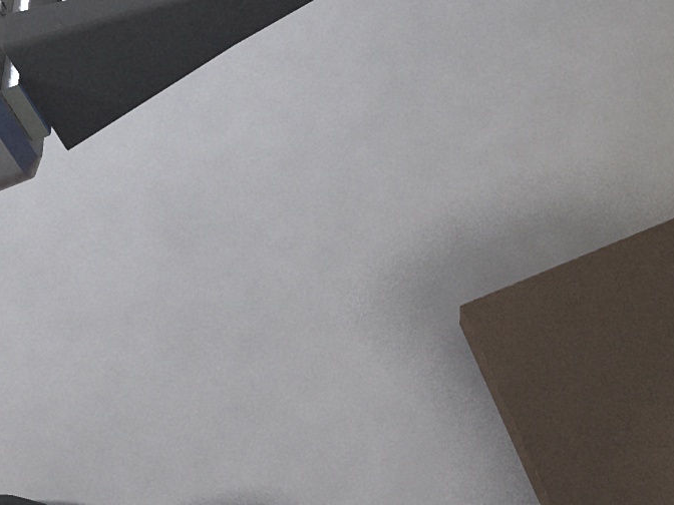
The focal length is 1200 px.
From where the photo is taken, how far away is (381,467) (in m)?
0.64

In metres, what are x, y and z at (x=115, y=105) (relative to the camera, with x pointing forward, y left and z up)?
(0.325, 0.060, 0.040)

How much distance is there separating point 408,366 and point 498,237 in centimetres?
8.8

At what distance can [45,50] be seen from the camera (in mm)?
311

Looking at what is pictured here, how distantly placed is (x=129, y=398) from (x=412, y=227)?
184 millimetres

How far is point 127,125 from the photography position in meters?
0.71

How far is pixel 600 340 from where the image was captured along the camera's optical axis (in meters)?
0.60

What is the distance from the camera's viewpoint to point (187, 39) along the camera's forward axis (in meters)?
0.32

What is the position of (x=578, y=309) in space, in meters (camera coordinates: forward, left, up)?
(0.609, -0.122, -0.029)

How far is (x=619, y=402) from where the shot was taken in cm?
59.4

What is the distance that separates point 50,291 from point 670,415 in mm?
344

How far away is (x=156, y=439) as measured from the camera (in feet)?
2.14

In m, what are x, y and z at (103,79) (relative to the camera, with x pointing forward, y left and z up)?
(0.319, 0.062, 0.046)

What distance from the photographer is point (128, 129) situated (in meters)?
0.71

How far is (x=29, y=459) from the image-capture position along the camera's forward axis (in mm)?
656

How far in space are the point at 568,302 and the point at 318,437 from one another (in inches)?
5.95
